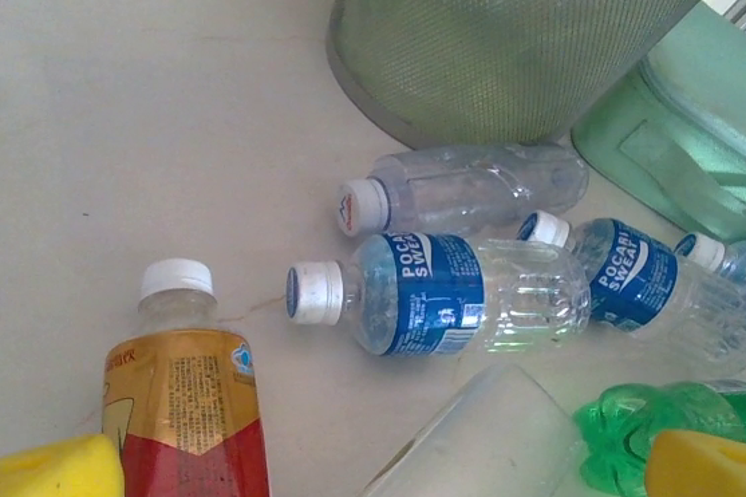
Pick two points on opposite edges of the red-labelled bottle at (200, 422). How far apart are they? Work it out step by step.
Actual size ~ 5.6 cm
Opposite edges: (102, 422), (260, 422)
Size in the image = 260 - 102 = 158 px
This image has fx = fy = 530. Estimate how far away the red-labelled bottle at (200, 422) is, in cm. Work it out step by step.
Distance from the camera = focal length * actual size / size in the image = 530 * 5.6 / 158 = 18.8 cm
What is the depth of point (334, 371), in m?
0.272
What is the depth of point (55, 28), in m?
0.327
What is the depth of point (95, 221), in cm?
26.9
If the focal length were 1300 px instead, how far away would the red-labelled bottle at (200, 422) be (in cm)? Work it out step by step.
Distance from the camera = focal length * actual size / size in the image = 1300 * 5.6 / 158 = 46.1 cm
